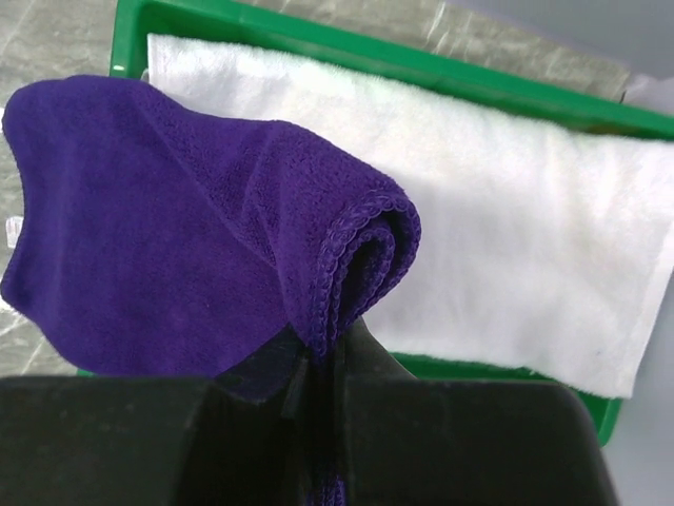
Q1. In terms of distance to the camera, which is greater: the surface at (197, 244) or the surface at (631, 453)?
A1. the surface at (631, 453)

Q2. What's the spatial distance between the surface at (631, 453) and the surface at (573, 74)?
A2. 0.291 meters

Q3. What distance separates the surface at (215, 264) from the surface at (574, 127)?
A3. 0.256 meters

Q4. Does the surface at (574, 127) appear deeper in the image than the surface at (281, 394)? Yes or no?
A4. yes

Q5. distance from camera to the surface at (573, 74)?
A5. 0.329 meters

Q6. The surface at (453, 211) vs the surface at (215, 264), which is nearer the lens?
A6. the surface at (215, 264)

